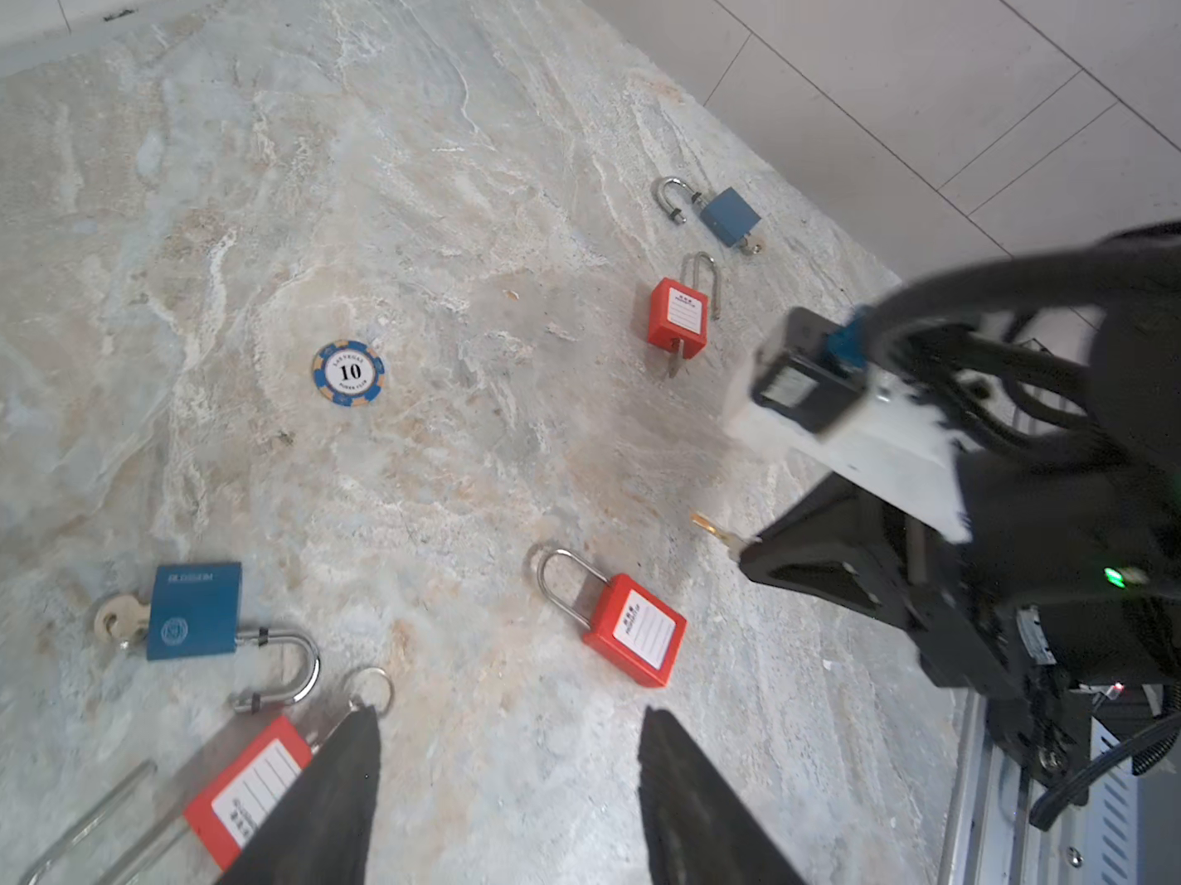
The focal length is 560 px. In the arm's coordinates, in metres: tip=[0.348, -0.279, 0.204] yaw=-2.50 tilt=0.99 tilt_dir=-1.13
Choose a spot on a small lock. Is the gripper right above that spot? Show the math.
Small lock: pixel (633, 627)
Spot straight below the gripper: (378, 742)
Offset right in the image ≈ 0.127 m
Offset up in the image ≈ 0.049 m
Image right, in the arm's axes = (cos(yaw), sin(yaw)) = (cos(-2.50), sin(-2.50)) = (-0.801, -0.598)
Image up, in the arm's axes = (-sin(yaw), cos(yaw)) = (0.598, -0.801)
Move = offset right × image right + offset up × image up = 0.127 × (-0.801, -0.598) + 0.049 × (0.598, -0.801) = (-0.072, -0.115) m
Target = tip + move = (0.348, -0.279) + (-0.072, -0.115) = (0.276, -0.394) m
Length of the move = √((-0.072)² + (-0.115)²) = 0.136 m
Lined up (within 0.02 m)? 0.136 ≥ 0.02, so no
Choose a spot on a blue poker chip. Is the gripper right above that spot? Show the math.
Blue poker chip: pixel (351, 375)
Spot straight below the gripper: (378, 742)
Offset right in the image ≈ -0.035 m
Offset up in the image ≈ 0.175 m
Image right, in the arm's axes = (cos(yaw), sin(yaw)) = (cos(-2.50), sin(-2.50)) = (-0.801, -0.598)
Image up, in the arm's axes = (-sin(yaw), cos(yaw)) = (0.598, -0.801)
Move = offset right × image right + offset up × image up = -0.035 × (-0.801, -0.598) + 0.175 × (0.598, -0.801) = (0.133, -0.119) m
Target = tip + move = (0.348, -0.279) + (0.133, -0.119) = (0.481, -0.398) m
Length of the move = √(0.133² + (-0.119)²) = 0.178 m
Lined up (within 0.02 m)? 0.178 ≥ 0.02, so no
